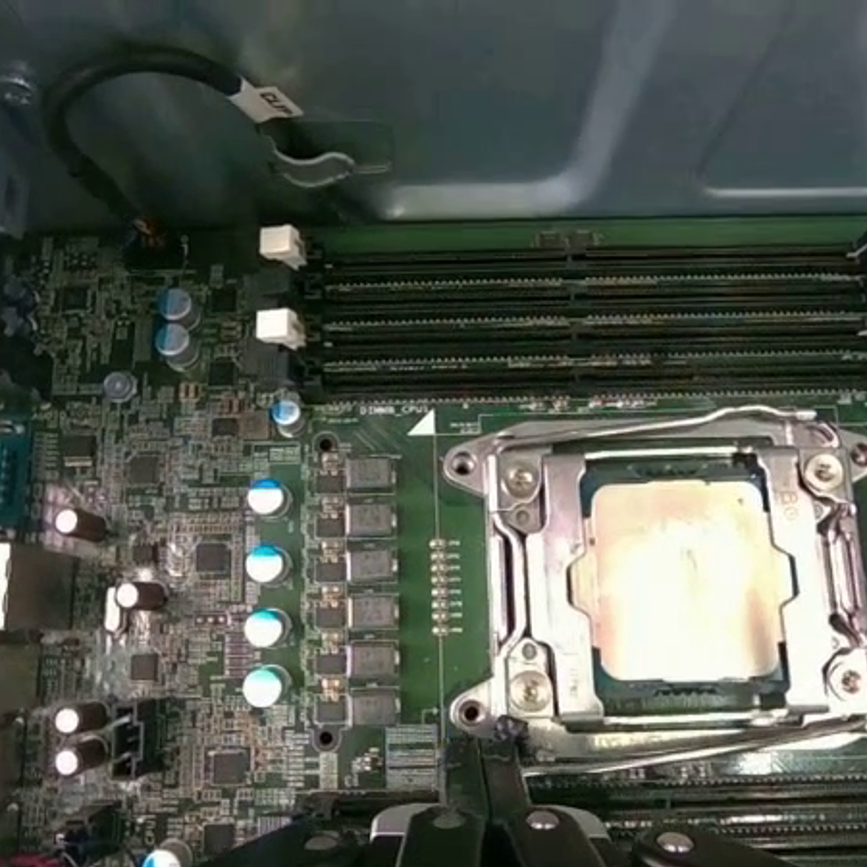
Query: To bring the motherboard @ (372, 577) to the cpu @ (677, 577), should the robot move it toward the left or the right side of the image?
Result: right
Query: With fingers that open to 3 cm, is the cpu @ (677, 577) too wide for the gripper to close around it?
Result: yes
